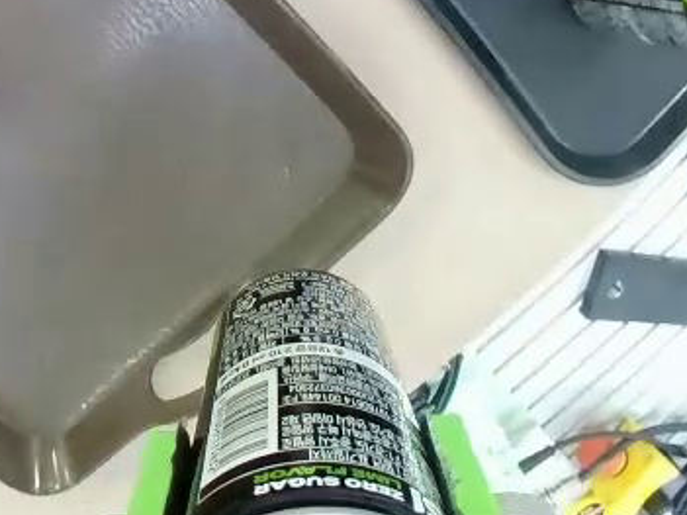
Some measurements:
how far is it the spot at (202, 371) to the can at pixel (302, 431)
No need to be exact.
26 cm.
Calculate the distance from the spot at (136, 34) to the spot at (386, 261). No need to be exact.
17 cm.
Please report the distance between the lens and the can at pixel (302, 431). No need to be exact.
12 cm.
